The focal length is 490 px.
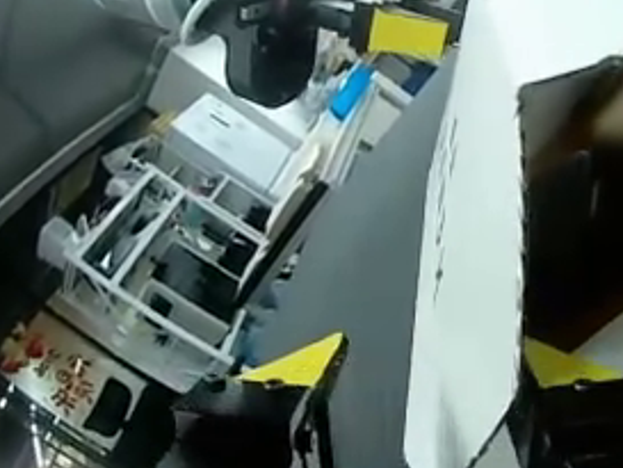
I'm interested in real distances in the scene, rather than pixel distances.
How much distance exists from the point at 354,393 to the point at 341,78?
454.6 centimetres

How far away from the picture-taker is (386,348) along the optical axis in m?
0.349

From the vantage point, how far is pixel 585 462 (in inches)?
2.37

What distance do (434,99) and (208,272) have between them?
290.3 cm

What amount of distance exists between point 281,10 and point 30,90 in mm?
3857

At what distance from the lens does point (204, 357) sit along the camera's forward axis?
315.9cm

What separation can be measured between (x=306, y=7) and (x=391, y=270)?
0.250 m

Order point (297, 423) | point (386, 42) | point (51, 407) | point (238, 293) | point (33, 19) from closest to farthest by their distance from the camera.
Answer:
point (297, 423)
point (386, 42)
point (238, 293)
point (51, 407)
point (33, 19)

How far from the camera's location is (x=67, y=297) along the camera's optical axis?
3106 mm

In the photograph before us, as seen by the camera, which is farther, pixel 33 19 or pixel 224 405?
pixel 33 19

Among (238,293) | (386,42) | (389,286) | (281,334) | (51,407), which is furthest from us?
(51,407)

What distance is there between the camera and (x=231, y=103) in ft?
15.107

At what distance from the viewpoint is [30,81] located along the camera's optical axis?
10.537 ft

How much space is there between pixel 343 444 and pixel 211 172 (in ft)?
12.596

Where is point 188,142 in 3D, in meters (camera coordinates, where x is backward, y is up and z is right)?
(-3.927, 0.730, -1.058)

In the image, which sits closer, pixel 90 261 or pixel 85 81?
pixel 90 261

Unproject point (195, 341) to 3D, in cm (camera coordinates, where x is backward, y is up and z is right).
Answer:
(-294.0, -67.7, -75.1)

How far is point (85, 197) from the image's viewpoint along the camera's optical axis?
4.334m

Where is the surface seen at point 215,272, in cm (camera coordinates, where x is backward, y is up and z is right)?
(-338.6, -28.2, -68.7)

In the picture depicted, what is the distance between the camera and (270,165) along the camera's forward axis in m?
4.285

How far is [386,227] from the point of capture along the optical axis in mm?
516

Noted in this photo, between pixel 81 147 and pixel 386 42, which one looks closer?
pixel 386 42

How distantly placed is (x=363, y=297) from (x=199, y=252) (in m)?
3.098
